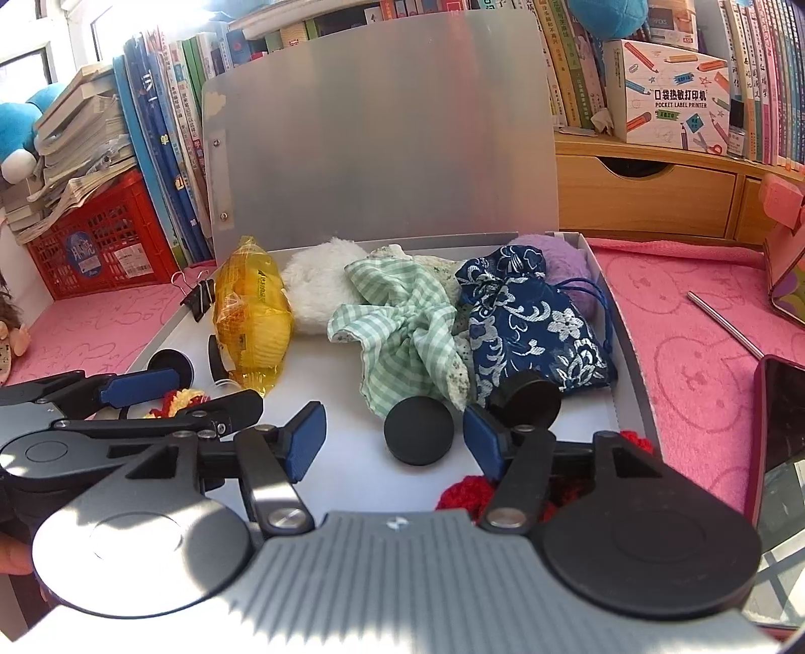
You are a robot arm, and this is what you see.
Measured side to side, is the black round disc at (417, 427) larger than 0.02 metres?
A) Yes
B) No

A

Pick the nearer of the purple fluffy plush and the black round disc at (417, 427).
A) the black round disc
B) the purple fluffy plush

A

